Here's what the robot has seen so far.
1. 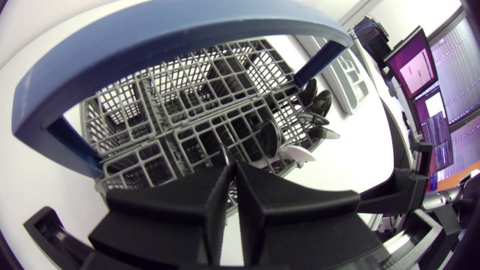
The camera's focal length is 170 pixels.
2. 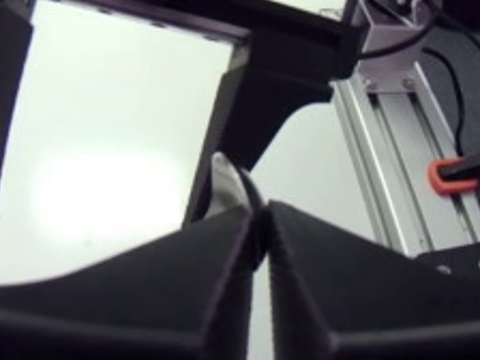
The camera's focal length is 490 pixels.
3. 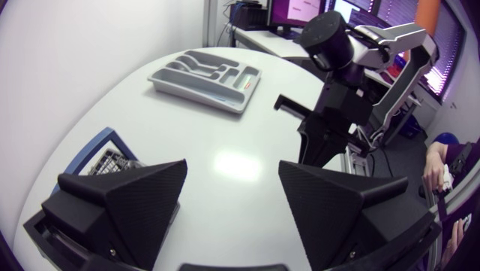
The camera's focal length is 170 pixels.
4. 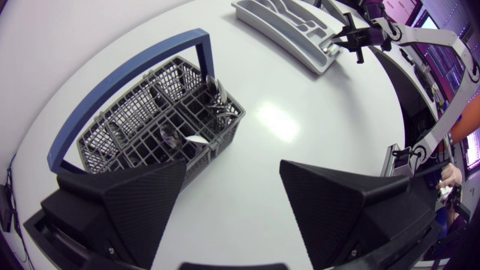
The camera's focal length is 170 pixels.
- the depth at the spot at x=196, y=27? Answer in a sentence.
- The camera sees the spot at x=196, y=27 at a depth of 18.1 inches.
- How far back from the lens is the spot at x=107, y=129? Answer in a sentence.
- The spot at x=107, y=129 is at a depth of 7.4 inches.
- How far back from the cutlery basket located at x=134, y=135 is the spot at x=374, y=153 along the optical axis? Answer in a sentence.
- Behind the cutlery basket located at x=134, y=135, at a greater camera distance, sits the spot at x=374, y=153, by 6.4 inches.
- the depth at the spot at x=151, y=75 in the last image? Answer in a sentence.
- The spot at x=151, y=75 in the last image lies at roughly 9.0 inches from the camera.
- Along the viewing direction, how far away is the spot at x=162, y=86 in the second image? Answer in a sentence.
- The range from the camera to the spot at x=162, y=86 in the second image is 17.3 inches.
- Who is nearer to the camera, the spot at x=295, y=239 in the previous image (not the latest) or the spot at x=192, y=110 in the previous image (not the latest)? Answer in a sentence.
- Measured from the camera, the closer of the spot at x=295, y=239 in the previous image (not the latest) and the spot at x=192, y=110 in the previous image (not the latest) is the spot at x=295, y=239 in the previous image (not the latest).
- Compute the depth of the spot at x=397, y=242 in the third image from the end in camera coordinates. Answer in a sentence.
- The spot at x=397, y=242 in the third image from the end sits 13.4 inches from the camera.
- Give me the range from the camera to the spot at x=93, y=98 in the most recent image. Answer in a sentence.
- Seen from the camera, the spot at x=93, y=98 in the most recent image lies at a depth of 3.9 inches.
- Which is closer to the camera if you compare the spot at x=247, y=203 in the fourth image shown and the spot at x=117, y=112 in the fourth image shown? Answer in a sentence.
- Of the spot at x=247, y=203 in the fourth image shown and the spot at x=117, y=112 in the fourth image shown, the camera is closer to the spot at x=117, y=112 in the fourth image shown.
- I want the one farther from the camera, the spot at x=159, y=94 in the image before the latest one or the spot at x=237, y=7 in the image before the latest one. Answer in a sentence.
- Of the two, the spot at x=159, y=94 in the image before the latest one and the spot at x=237, y=7 in the image before the latest one, the farther is the spot at x=237, y=7 in the image before the latest one.
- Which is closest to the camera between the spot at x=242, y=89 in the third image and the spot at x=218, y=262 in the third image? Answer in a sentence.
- Of the spot at x=242, y=89 in the third image and the spot at x=218, y=262 in the third image, nearest the camera position is the spot at x=218, y=262 in the third image.
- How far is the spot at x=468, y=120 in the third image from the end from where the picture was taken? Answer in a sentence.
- The spot at x=468, y=120 in the third image from the end sits 55.2 inches from the camera.
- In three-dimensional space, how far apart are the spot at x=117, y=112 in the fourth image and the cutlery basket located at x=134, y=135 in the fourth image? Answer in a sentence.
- The cutlery basket located at x=134, y=135 in the fourth image lies at a distance from the spot at x=117, y=112 in the fourth image of about 2.0 inches.
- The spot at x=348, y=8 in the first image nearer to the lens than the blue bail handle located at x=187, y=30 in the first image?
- No
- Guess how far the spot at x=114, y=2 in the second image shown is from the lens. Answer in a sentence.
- The spot at x=114, y=2 in the second image shown has a depth from the camera of 6.1 inches.
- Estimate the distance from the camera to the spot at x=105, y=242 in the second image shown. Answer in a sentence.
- From the look of it, the spot at x=105, y=242 in the second image shown is 13.8 inches from the camera.
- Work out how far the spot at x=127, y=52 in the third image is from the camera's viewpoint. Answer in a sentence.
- Along the camera's viewing axis, the spot at x=127, y=52 in the third image is 24.2 inches out.
